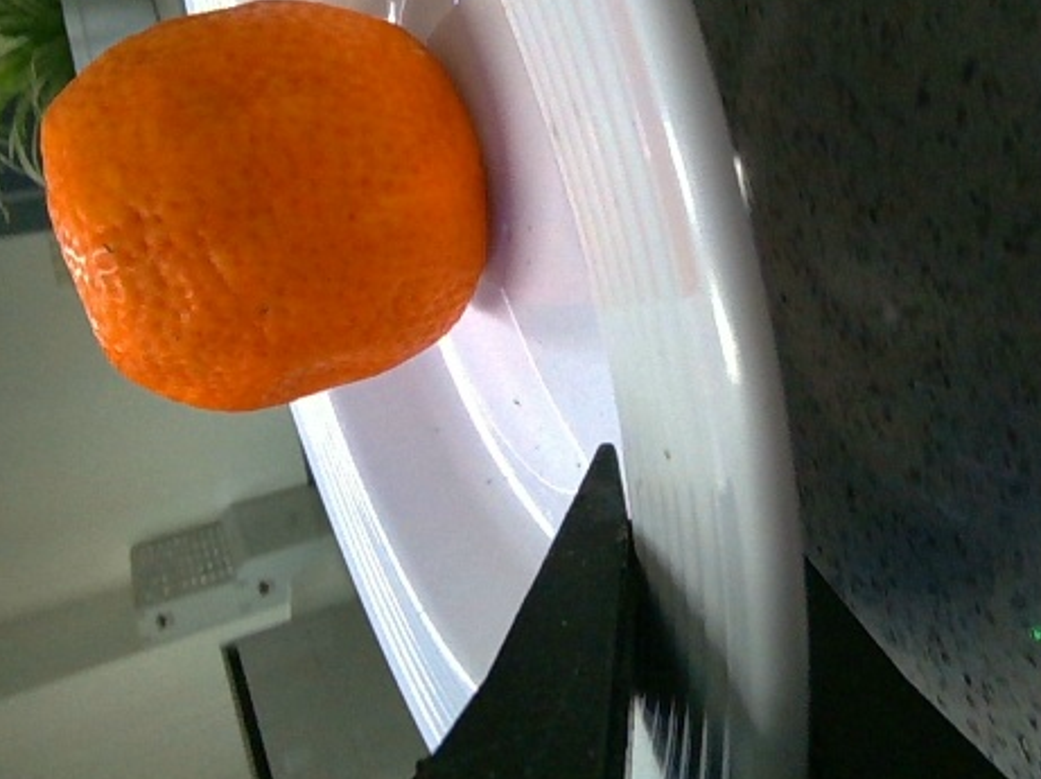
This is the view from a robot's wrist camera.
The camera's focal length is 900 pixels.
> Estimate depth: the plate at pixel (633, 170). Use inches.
about 2.5 inches
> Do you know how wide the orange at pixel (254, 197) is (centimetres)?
about 6.5 centimetres
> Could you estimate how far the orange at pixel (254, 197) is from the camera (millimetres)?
about 124 millimetres
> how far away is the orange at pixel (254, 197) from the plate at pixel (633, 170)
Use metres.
about 0.078 metres
